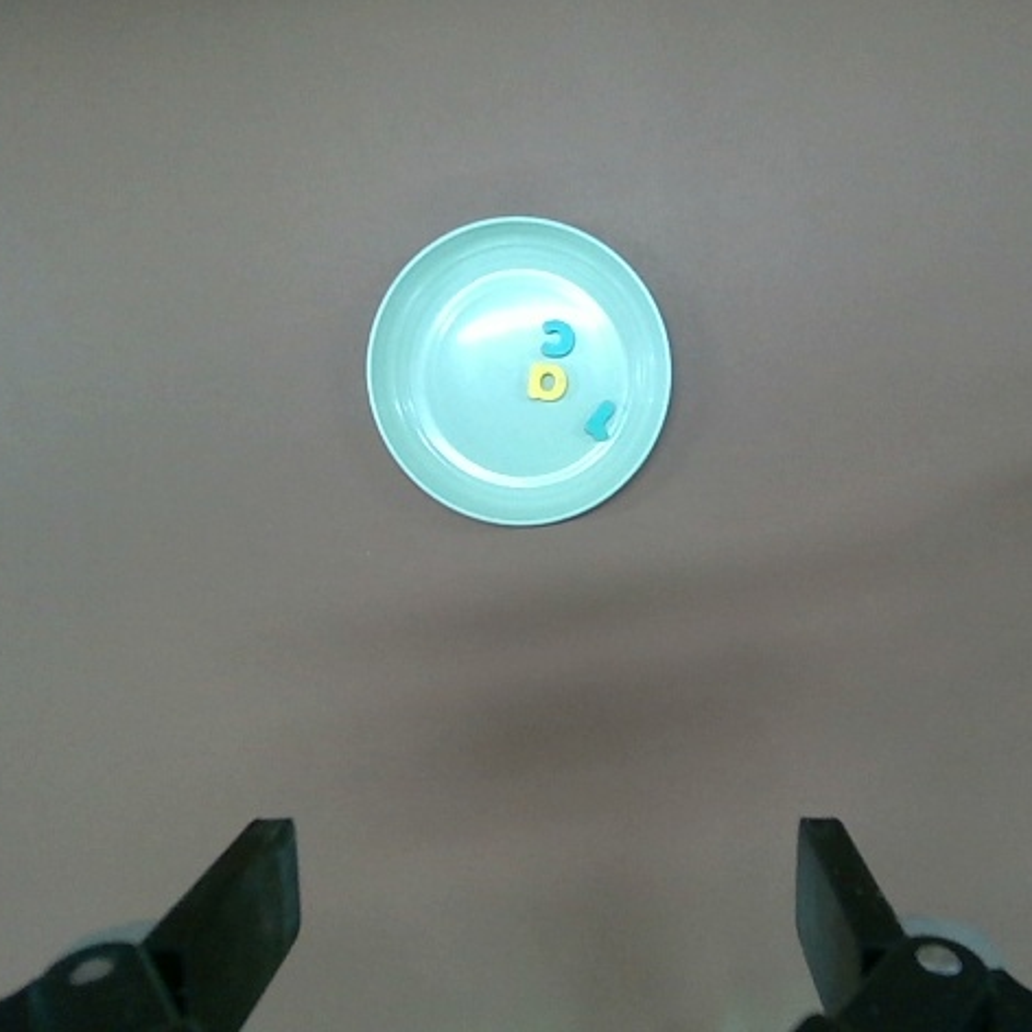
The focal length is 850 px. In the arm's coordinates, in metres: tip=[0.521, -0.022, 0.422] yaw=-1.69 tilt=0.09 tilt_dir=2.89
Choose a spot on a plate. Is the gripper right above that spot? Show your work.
Plate: pixel (517, 374)
Going straight down, the gripper lands at: (595, 502)
Gap right in the picture: about -0.051 m
Gap up in the picture: about 0.084 m
Picture right, in the arm's axes = (cos(yaw), sin(yaw)) = (cos(-1.69), sin(-1.69)) = (-0.119, -0.993)
Picture up, in the arm's axes = (-sin(yaw), cos(yaw)) = (0.993, -0.119)
Move = gap right * picture right + gap up * picture up = -0.051 * (-0.119, -0.993) + 0.084 * (0.993, -0.119) = (0.089, 0.041) m
Goal = tip + move = (0.521, -0.022) + (0.089, 0.041) = (0.610, 0.019) m
Length of the move = sqrt(0.089^2 + 0.041^2) = 0.098 m
Lined up (within 0.02 m)? 0.098 >= 0.02, so no
